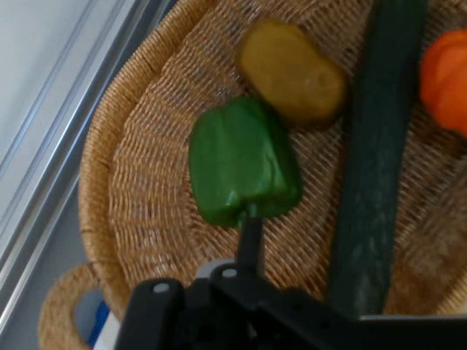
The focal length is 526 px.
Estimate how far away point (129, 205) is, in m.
0.385
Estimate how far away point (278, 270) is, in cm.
37.3
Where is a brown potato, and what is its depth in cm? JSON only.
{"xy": [293, 84], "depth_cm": 36.0}
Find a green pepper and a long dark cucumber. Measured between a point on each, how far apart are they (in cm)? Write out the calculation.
Green pepper: at (242, 161), depth ≈ 33.5 cm
Long dark cucumber: at (381, 133), depth ≈ 33.0 cm
Difference in the image plane ≈ 8.9 cm
Depth difference = 33.5 - 33.0 = 0.5 cm
Total distance = sqrt(difference in the image plane^2 + depth difference^2) = sqrt(8.9^2 + 0.5^2) = 8.9 cm
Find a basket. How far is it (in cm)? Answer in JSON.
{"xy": [131, 158], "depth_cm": 39.2}
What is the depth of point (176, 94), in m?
0.409
